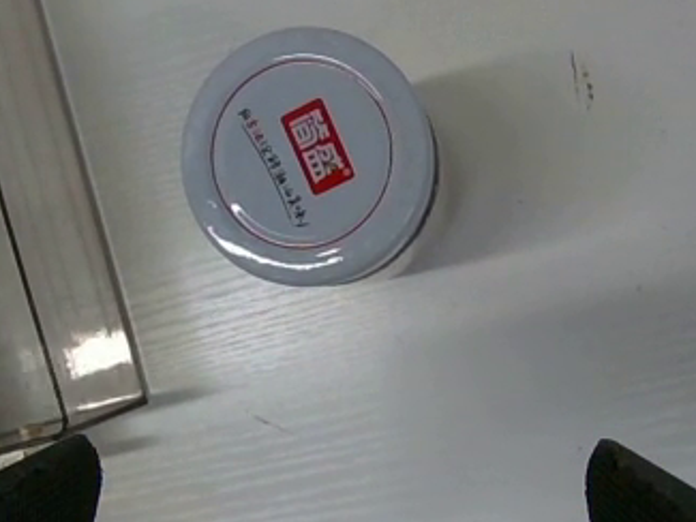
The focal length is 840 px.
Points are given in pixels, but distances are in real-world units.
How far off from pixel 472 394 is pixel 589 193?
0.258 ft

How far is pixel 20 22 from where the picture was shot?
321 millimetres

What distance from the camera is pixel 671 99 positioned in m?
0.277

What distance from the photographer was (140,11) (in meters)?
0.312

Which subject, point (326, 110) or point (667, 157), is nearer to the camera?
point (326, 110)

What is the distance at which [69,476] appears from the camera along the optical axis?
0.133 meters

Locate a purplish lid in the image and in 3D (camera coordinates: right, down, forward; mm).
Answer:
(307, 157), at (-9, -24, 203)

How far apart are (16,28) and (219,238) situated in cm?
16.6

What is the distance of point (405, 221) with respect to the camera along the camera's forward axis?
0.201 meters

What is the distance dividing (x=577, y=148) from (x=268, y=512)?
168 millimetres

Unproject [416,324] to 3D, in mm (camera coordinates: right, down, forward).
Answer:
(24, 22, 292)

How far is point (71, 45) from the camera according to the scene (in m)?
0.317

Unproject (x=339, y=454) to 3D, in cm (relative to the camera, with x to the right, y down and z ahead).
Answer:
(-0.3, 7.0, 29.7)

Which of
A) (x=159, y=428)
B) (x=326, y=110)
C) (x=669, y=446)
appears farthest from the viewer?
(x=159, y=428)

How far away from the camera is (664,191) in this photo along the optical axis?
0.277 m

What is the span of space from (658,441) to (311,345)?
12.4 centimetres

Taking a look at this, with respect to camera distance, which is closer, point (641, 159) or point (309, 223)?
point (309, 223)

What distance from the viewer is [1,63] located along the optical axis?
1.058ft
